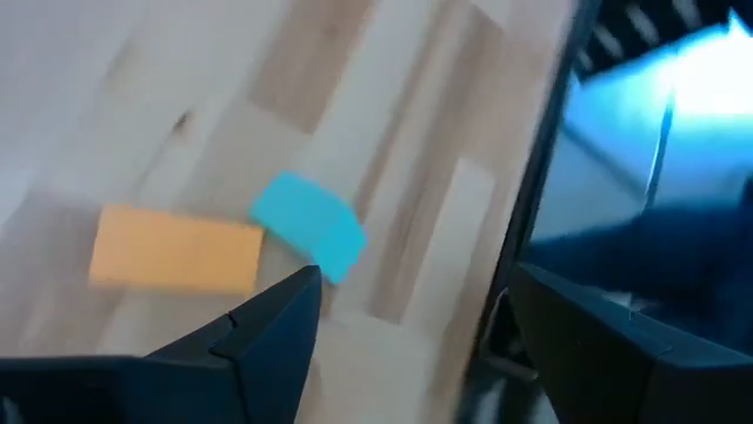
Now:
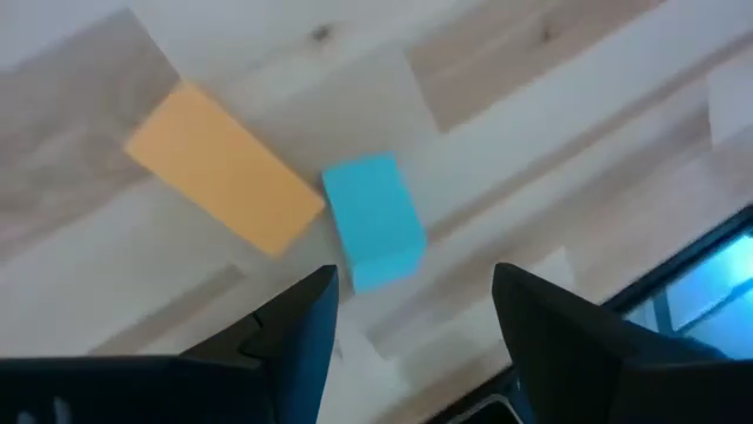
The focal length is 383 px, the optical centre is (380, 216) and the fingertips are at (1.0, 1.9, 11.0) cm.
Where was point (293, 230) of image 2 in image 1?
[253, 263]
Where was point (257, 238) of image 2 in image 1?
[226, 284]
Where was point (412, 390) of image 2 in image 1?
[437, 339]
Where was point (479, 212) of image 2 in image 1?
[381, 172]
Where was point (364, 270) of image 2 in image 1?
[322, 255]
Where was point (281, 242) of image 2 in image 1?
[248, 277]
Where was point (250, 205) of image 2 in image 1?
[209, 264]
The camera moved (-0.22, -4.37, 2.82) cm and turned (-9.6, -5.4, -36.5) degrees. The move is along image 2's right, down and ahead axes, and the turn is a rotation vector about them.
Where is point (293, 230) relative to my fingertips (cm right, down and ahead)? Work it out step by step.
Same point in image 1: (253, 263)
Lens distortion: small
Without the rotation = (253, 263) rotated by (9.6, 5.4, 36.5) degrees = (305, 130)
Parallax in y = 130 - 230 = -100 px
Pixels from centre = 130 - 216 = -86 px
Depth = (focal length * move down - pixels from centre * move ahead) / parallax = (383 * (-4.37) - (-86) * 2.82) / (-100) = (-1673.71 - (-242.52)) / (-100) = -1431.19 / (-100) = 14.3 cm
Right of the camera = (x - centre x) * depth / focal length = (293 - 380) * 14.3 / 383 = -3.2 cm
Down from the camera = (y - centre y) * depth / focal length = (230 - 216) * 14.3 / 383 = 0.5 cm
Offset = (right, down, depth) - fingertips = (-3.2, 0.5, 14.3) - (1.0, 1.9, 11.0) = (-4.2, -1.4, 3.3) cm
Between the fingers? no
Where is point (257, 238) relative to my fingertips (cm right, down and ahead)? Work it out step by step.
Same point in image 1: (226, 284)
Lens distortion: small
Without the rotation = (226, 284) rotated by (9.6, 5.4, 36.5) degrees = (273, 132)
Parallax in y = 132 - 238 = -106 px
Pixels from centre = 132 - 216 = -84 px
Depth = (focal length * move down - pixels from centre * move ahead) / parallax = (383 * (-4.37) - (-84) * 2.82) / (-106) = (-1673.71 - (-236.88)) / (-106) = -1436.83 / (-106) = 13.6 cm
Right of the camera = (x - centre x) * depth / focal length = (257 - 380) * 13.6 / 383 = -4.4 cm
Down from the camera = (y - centre y) * depth / focal length = (238 - 216) * 13.6 / 383 = 0.8 cm
Offset = (right, down, depth) - fingertips = (-4.4, 0.8, 13.6) - (1.0, 1.9, 11.0) = (-5.4, -1.1, 2.6) cm
Between the fingers? no
